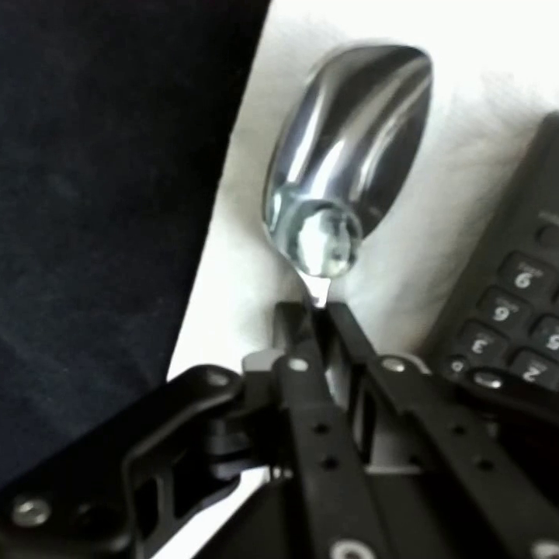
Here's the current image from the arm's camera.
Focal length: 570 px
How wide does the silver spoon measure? 1.3 inches.
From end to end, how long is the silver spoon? 2.3 inches.
